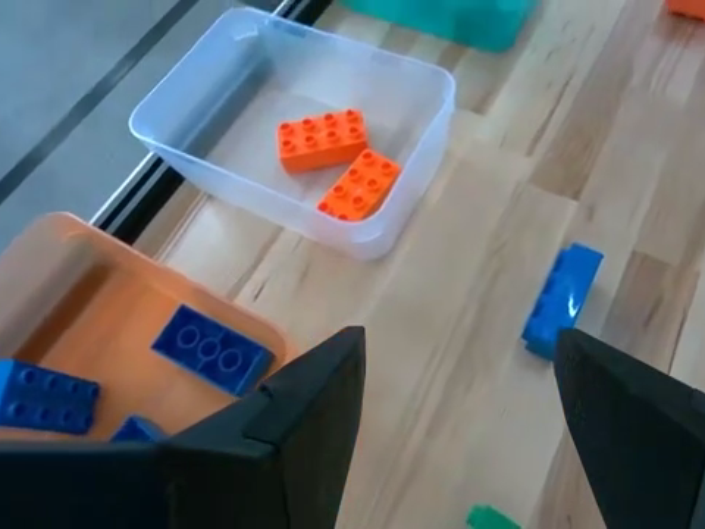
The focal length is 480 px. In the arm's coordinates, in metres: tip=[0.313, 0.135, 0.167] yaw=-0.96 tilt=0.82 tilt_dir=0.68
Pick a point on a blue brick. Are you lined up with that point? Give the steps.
Blue brick: at (560, 301)
Where the gripper would land, going straight down: (470, 446)
Offset right in the picture ≈ 0.055 m
Offset up in the picture ≈ 0.073 m
Picture right, in the arm's axes = (cos(yaw), sin(yaw)) = (cos(-0.96), sin(-0.96)) = (0.574, -0.819)
Picture up, in the arm's axes = (-sin(yaw), cos(yaw)) = (0.819, 0.574)
Move = offset right × picture right + offset up × picture up = 0.055 × (0.574, -0.819) + 0.073 × (0.819, 0.574) = (0.091, -0.003) m
Goal = tip + move = (0.313, 0.135) + (0.091, -0.003) = (0.404, 0.132) m
Length of the move = √(0.091² + (-0.003)²) = 0.091 m
Lined up (within 0.02 m)? 0.091 ≥ 0.02, so no
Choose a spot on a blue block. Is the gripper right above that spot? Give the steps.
Blue block: at (21, 396)
Where the gripper would land, going straight down: (470, 446)
Offset right in the picture ≈ -0.229 m
Offset up in the picture ≈ 0.019 m
Picture right, in the arm's axes = (cos(yaw), sin(yaw)) = (cos(-0.96), sin(-0.96)) = (0.574, -0.819)
Picture up, in the arm's axes = (-sin(yaw), cos(yaw)) = (0.819, 0.574)
Move = offset right × picture right + offset up × picture up = -0.229 × (0.574, -0.819) + 0.019 × (0.819, 0.574) = (-0.116, 0.198) m
Goal = tip + move = (0.313, 0.135) + (-0.116, 0.198) = (0.197, 0.333) m
Length of the move = √((-0.116)² + 0.198²) = 0.229 m
Lined up (within 0.02 m)? 0.229 ≥ 0.02, so no
